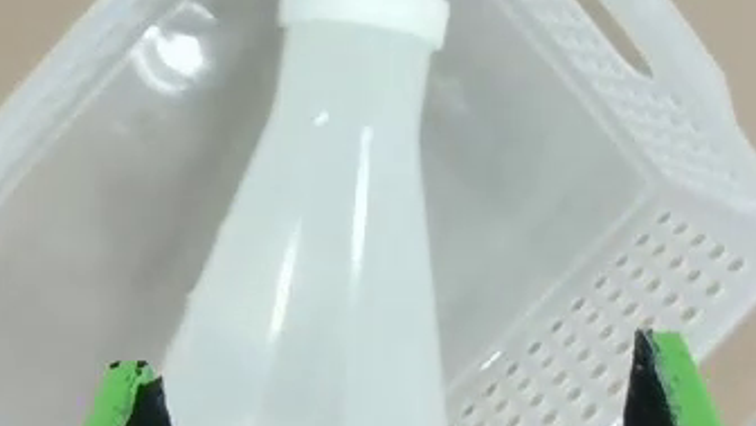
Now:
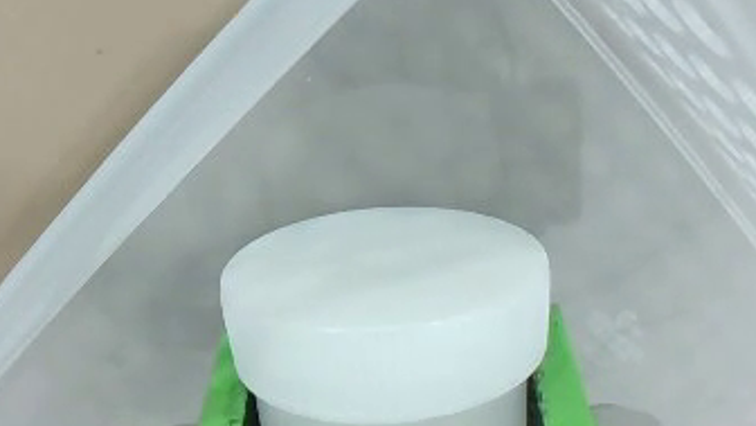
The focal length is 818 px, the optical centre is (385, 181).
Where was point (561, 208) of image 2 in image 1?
hidden
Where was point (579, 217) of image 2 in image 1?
hidden
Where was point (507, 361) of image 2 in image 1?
[389, 16]
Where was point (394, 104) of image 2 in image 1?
out of view
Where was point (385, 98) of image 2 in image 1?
out of view
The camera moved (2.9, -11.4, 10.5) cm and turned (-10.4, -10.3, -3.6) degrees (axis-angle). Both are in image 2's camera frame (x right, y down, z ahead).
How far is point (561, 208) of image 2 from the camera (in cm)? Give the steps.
Match in image 1: hidden, so can't triangulate
Depth by eye ≈ 15.5 cm
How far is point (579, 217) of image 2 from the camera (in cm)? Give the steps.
Match in image 1: hidden, so can't triangulate
Depth by eye ≈ 15.6 cm
